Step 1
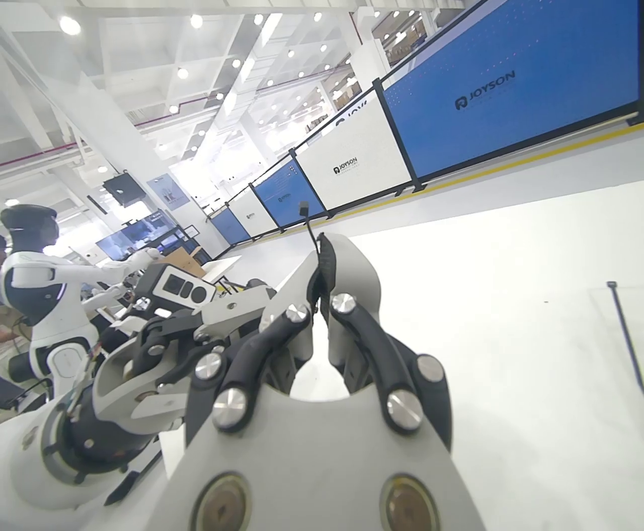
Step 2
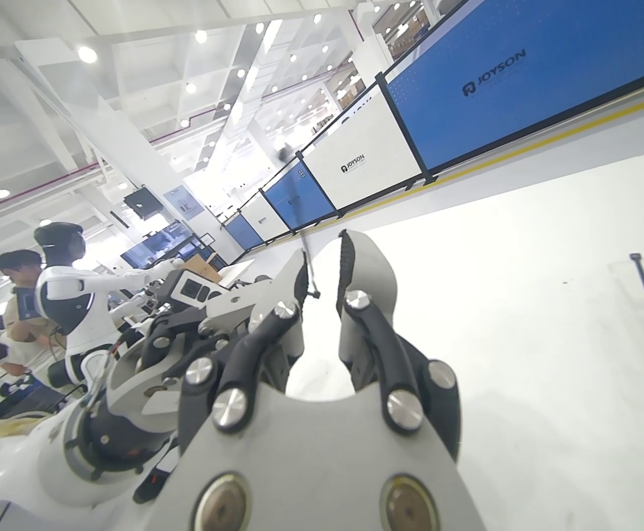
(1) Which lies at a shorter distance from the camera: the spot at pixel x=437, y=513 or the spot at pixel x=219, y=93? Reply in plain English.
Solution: Closer: the spot at pixel x=437, y=513
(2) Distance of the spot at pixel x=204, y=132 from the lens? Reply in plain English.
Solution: 5.45 m.
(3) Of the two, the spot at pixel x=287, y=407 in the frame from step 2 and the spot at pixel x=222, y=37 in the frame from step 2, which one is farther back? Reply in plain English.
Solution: It would be the spot at pixel x=222, y=37 in the frame from step 2.
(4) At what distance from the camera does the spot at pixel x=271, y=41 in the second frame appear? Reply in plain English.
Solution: 4.55 m.
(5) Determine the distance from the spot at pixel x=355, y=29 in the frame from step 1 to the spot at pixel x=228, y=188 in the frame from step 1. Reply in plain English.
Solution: Around 4.28 m, point to point.
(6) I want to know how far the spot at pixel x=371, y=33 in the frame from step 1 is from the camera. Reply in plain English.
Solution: About 4.54 m from the camera.
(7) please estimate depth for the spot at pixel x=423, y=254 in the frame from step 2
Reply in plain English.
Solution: Maybe 0.39 m.
